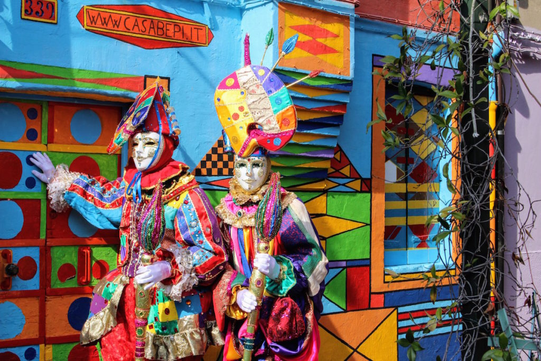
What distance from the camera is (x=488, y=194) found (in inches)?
129

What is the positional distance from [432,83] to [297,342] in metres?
3.10

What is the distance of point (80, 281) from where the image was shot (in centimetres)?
426

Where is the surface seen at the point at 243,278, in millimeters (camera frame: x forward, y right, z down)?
(3775, -163, 589)

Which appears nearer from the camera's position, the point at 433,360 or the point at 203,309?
the point at 203,309

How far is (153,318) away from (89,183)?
38.7 inches

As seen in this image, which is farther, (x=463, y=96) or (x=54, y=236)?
(x=54, y=236)

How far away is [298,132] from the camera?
477 cm

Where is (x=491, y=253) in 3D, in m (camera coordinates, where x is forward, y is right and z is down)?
(3.39, 1.19, 0.40)

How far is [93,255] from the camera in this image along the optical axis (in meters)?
4.32

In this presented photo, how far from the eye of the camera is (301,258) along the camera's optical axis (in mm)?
3904

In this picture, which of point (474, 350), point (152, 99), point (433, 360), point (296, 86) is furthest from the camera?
point (433, 360)

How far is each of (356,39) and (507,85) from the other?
2015mm

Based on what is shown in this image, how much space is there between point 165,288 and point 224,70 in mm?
1862

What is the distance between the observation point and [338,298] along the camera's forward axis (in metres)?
5.23

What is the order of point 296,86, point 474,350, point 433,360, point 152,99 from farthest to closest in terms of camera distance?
point 433,360 → point 296,86 → point 152,99 → point 474,350

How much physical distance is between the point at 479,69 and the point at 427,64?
2.59 meters

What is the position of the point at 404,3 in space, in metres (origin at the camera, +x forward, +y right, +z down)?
(5.76, 1.23, -1.62)

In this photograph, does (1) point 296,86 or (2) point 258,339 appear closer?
(2) point 258,339

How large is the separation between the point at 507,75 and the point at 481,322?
3941mm

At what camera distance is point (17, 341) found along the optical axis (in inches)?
159

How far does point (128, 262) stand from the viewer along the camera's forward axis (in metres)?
3.89

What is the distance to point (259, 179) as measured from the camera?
156 inches
